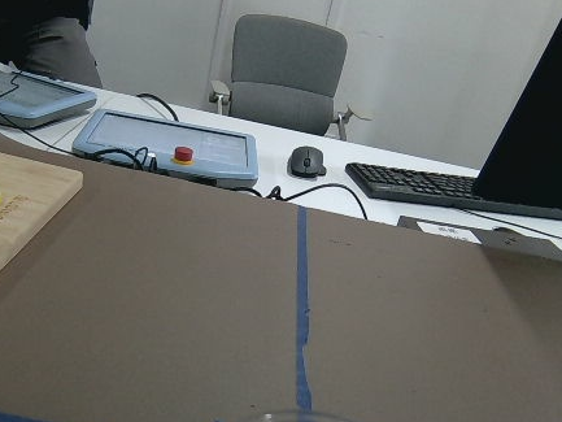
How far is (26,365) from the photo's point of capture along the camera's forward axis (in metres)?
0.36

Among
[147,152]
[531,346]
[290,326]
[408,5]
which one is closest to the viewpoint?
[290,326]

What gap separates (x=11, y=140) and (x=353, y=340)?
43.2 centimetres

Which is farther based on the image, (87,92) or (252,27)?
(252,27)

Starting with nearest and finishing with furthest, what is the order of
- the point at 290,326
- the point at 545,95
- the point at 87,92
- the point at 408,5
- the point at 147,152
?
the point at 290,326 → the point at 545,95 → the point at 147,152 → the point at 87,92 → the point at 408,5

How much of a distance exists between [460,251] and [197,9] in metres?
2.02

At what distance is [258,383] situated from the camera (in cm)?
39.5

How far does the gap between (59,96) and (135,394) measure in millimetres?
872

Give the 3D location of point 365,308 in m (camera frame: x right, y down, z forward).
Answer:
(0.073, 0.084, 0.519)

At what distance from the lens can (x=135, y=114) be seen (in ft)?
3.63

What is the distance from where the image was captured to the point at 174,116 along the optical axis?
1.21m

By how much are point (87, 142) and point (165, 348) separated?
0.61 metres

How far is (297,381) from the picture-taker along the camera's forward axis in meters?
0.41

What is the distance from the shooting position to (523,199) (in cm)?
78.0

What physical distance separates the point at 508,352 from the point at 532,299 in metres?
0.12

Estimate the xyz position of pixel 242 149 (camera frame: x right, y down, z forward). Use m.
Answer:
(-0.069, -0.108, 1.066)

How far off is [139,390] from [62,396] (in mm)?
46

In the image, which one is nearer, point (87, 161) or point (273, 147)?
point (87, 161)

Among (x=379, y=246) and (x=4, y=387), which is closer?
(x=4, y=387)

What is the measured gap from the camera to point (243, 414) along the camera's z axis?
0.36 meters

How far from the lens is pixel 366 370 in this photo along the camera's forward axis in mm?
438

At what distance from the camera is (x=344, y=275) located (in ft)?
1.85

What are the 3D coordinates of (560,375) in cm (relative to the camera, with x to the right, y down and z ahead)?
(22.5, 13.3, 49.2)
